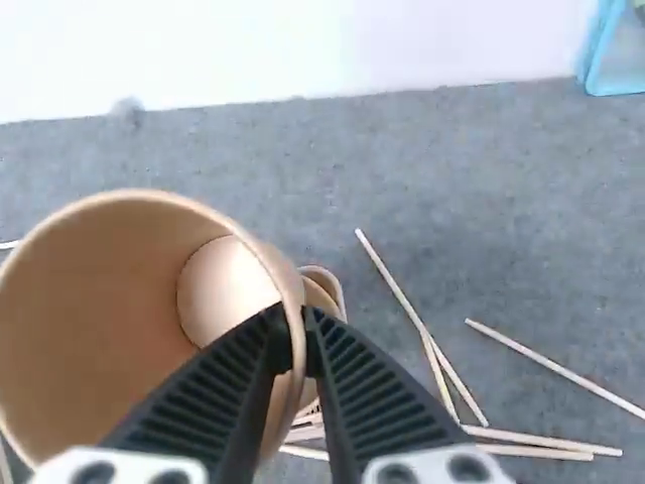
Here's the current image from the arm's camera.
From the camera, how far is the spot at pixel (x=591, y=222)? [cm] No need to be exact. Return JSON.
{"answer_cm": 39}
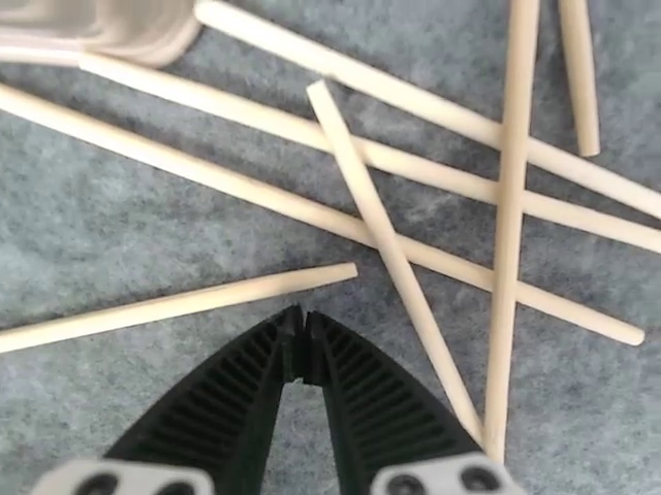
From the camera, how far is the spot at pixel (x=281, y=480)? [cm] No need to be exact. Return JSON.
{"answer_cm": 15}
